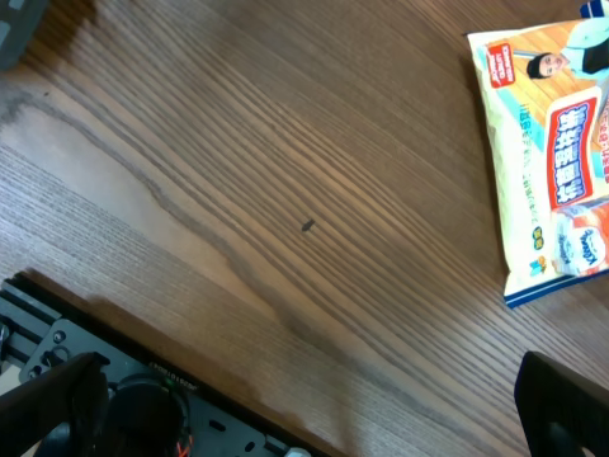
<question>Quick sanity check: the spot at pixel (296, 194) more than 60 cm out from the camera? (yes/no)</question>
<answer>No</answer>
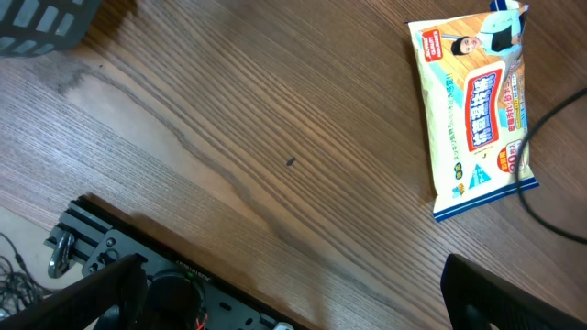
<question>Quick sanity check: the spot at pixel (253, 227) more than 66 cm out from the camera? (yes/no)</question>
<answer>No</answer>
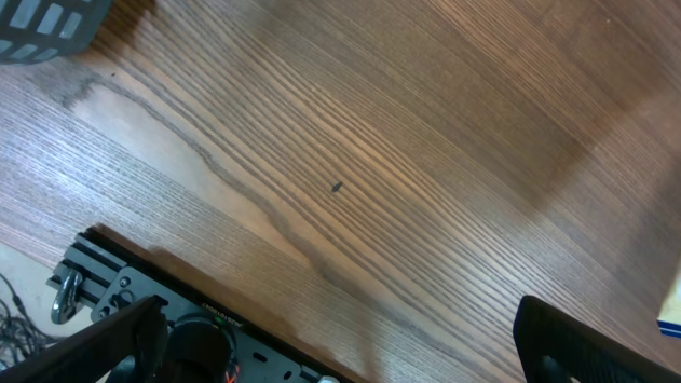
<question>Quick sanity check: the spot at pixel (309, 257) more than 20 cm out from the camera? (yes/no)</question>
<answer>Yes</answer>
